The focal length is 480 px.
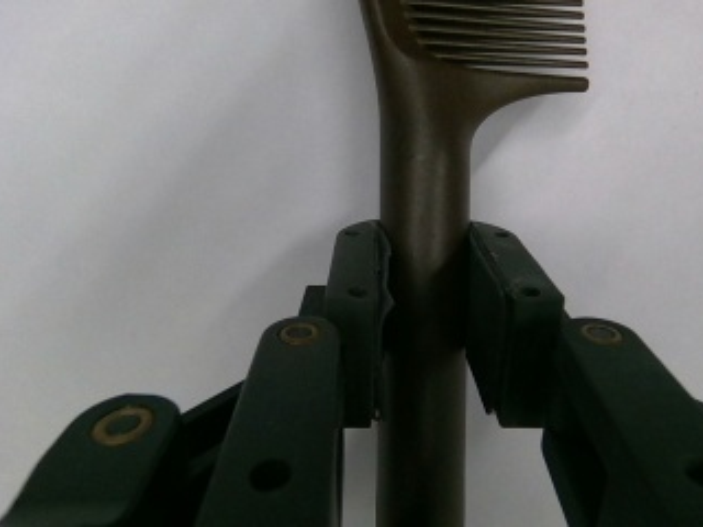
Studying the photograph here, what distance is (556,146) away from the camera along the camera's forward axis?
11.0cm

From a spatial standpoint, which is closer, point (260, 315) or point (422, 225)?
point (422, 225)

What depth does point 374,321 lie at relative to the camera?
0.07 meters

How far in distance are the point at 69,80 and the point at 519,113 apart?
0.344ft

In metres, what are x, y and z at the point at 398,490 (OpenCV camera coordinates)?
(0.009, 0.042, 0.088)

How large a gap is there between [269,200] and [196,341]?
0.04 m

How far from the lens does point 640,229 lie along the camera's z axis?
4.37 inches

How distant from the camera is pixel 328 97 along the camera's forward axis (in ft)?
0.37

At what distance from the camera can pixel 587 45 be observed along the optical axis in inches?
4.26

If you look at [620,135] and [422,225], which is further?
[620,135]

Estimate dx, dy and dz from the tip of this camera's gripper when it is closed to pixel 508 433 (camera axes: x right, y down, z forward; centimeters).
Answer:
(2.0, 3.6, 0.5)

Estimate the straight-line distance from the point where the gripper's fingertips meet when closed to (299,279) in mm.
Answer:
32

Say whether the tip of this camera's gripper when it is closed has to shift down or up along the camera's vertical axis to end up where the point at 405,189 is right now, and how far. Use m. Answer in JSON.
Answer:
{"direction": "up", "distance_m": 0.020}

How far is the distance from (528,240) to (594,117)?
0.110ft

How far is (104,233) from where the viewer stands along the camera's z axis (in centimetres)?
11.6

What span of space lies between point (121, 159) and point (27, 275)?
0.117ft

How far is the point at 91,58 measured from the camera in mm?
113

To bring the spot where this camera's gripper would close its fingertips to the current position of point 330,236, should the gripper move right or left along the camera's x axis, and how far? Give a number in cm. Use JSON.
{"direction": "left", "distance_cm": 2.4}

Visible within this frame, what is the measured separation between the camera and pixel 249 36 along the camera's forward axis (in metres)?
0.11

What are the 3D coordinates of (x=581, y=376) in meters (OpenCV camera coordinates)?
(0.031, 0.015, 0.061)

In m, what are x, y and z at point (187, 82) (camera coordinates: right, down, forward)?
(-0.038, -0.042, 0.113)

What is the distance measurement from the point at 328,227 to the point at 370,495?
0.07 m

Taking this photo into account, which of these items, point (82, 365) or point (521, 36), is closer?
point (521, 36)

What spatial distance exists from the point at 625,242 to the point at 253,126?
94mm

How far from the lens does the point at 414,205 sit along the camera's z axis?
8.6 cm
